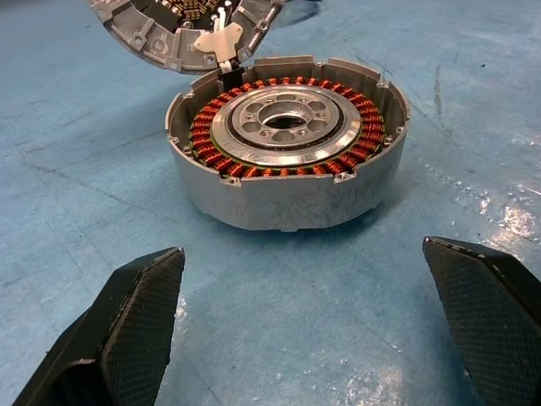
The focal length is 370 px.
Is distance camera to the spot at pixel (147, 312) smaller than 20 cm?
Yep.

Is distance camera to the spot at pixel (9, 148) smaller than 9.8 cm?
Nope.

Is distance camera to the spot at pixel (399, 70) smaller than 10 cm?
Nope.

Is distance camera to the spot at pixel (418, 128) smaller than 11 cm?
Nope.

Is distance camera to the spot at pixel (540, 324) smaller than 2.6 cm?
Nope.

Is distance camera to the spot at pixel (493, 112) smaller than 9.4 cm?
Nope.

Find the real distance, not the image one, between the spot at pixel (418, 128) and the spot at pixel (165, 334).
15.6 cm.

